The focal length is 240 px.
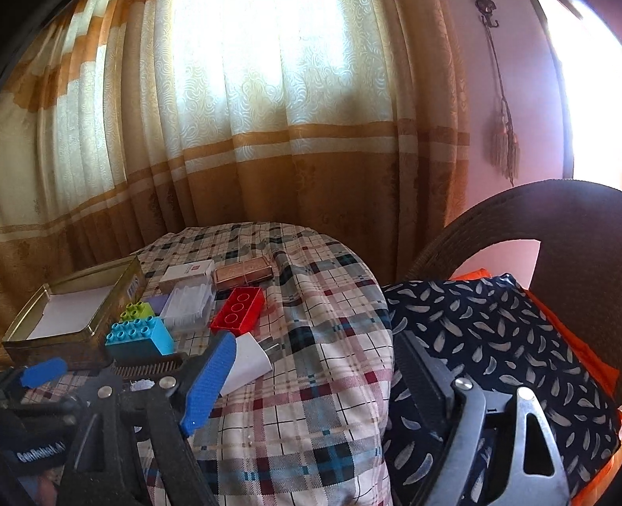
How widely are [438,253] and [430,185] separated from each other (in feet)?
0.43

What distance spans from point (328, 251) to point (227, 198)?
0.40m

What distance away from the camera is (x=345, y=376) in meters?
0.15

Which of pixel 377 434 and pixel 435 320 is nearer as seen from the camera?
pixel 377 434

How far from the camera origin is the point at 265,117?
50.4 cm

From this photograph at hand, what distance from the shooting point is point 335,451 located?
103 mm

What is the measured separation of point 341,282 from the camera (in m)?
0.26

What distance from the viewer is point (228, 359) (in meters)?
0.09

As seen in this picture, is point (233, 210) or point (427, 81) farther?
point (233, 210)

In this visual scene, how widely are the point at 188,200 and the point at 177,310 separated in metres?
0.47

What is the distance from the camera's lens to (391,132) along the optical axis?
413mm

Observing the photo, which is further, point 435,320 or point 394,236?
point 394,236

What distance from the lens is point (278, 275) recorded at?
301mm

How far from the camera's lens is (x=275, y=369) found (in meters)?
0.17

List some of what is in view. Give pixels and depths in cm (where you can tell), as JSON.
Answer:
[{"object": "plaid cloth", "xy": [303, 391], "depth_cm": 14.5}, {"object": "dark patterned cushion", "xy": [488, 351], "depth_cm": 20.8}, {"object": "wooden chair", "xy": [567, 233]}]

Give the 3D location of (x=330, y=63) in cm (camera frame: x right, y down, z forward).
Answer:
(4.4, -44.2, 43.5)

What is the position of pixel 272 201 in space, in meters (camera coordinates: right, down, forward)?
(-0.091, -0.125, 0.565)

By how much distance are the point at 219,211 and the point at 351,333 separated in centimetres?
53.7
